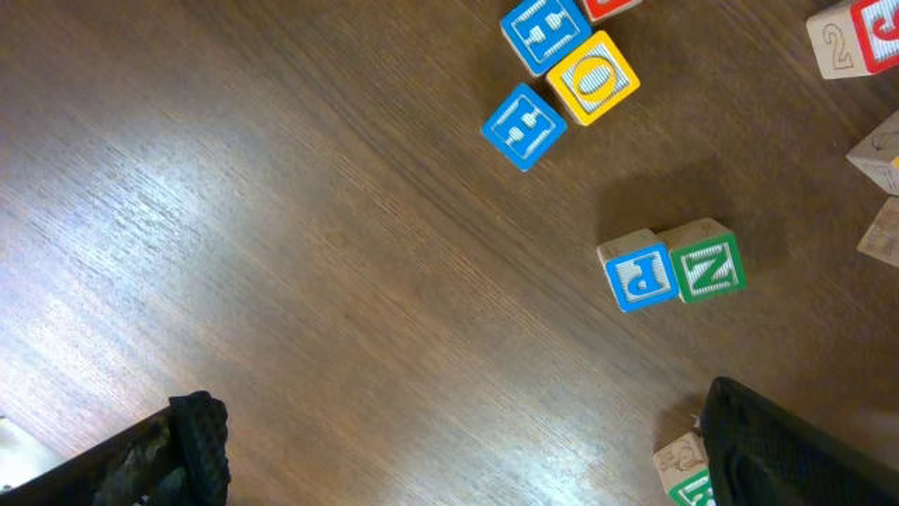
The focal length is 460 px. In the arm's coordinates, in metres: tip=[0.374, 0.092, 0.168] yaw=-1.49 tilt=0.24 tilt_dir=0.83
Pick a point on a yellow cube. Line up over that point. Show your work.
Yellow cube: pixel (594, 79)
Where the gripper would land: (498, 228)
Error right in the picture ≈ 0.042 m
Error up in the picture ≈ 0.078 m
Picture right, in the arm's axes = (cos(yaw), sin(yaw)) = (cos(-1.49), sin(-1.49)) = (0.081, -0.997)
Picture up, in the arm's axes = (-sin(yaw), cos(yaw)) = (0.997, 0.081)
Move = error right × picture right + error up × picture up = 0.042 × (0.081, -0.997) + 0.078 × (0.997, 0.081) = (0.081, -0.036) m
Goal = tip + move = (0.374, 0.092) + (0.081, -0.036) = (0.455, 0.056) m
Distance to move = √(0.081² + (-0.036)²) = 0.089 m
Lined up before the move (within 0.02 m)? 0.089 ≥ 0.02, so no
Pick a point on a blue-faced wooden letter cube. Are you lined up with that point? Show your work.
Blue-faced wooden letter cube: pixel (523, 128)
Where the gripper would land: (498, 228)
Error right in the picture ≈ 0.012 m
Error up in the picture ≈ 0.056 m
Picture right, in the arm's axes = (cos(yaw), sin(yaw)) = (cos(-1.49), sin(-1.49)) = (0.081, -0.997)
Picture up, in the arm's axes = (-sin(yaw), cos(yaw)) = (0.997, 0.081)
Move = error right × picture right + error up × picture up = 0.012 × (0.081, -0.997) + 0.056 × (0.997, 0.081) = (0.057, -0.007) m
Goal = tip + move = (0.374, 0.092) + (0.057, -0.007) = (0.431, 0.085) m
Distance to move = √(0.057² + (-0.007)²) = 0.057 m
Lined up (within 0.02 m)? 0.057 ≥ 0.02, so no
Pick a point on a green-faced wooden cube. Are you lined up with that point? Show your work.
Green-faced wooden cube: pixel (700, 243)
Where the gripper would land: (498, 228)
Error right in the picture ≈ 0.099 m
Error up in the picture ≈ 0.004 m
Picture right, in the arm's axes = (cos(yaw), sin(yaw)) = (cos(-1.49), sin(-1.49)) = (0.081, -0.997)
Picture up, in the arm's axes = (-sin(yaw), cos(yaw)) = (0.997, 0.081)
Move = error right × picture right + error up × picture up = 0.099 × (0.081, -0.997) + 0.004 × (0.997, 0.081) = (0.012, -0.098) m
Goal = tip + move = (0.374, 0.092) + (0.012, -0.098) = (0.386, -0.006) m
Distance to move = √(0.012² + (-0.098)²) = 0.099 m
Lined up (within 0.02 m)? 0.099 ≥ 0.02, so no
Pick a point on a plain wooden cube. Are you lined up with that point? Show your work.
Plain wooden cube: pixel (878, 245)
Where the gripper would land: (498, 228)
Error right in the picture ≈ 0.190 m
Error up in the picture ≈ 0.003 m
Picture right, in the arm's axes = (cos(yaw), sin(yaw)) = (cos(-1.49), sin(-1.49)) = (0.081, -0.997)
Picture up, in the arm's axes = (-sin(yaw), cos(yaw)) = (0.997, 0.081)
Move = error right × picture right + error up × picture up = 0.190 × (0.081, -0.997) + 0.003 × (0.997, 0.081) = (0.018, -0.189) m
Goal = tip + move = (0.374, 0.092) + (0.018, -0.189) = (0.392, -0.097) m
Distance to move = √(0.018² + (-0.189)²) = 0.190 m
Lined up (within 0.02 m)? 0.190 ≥ 0.02, so no
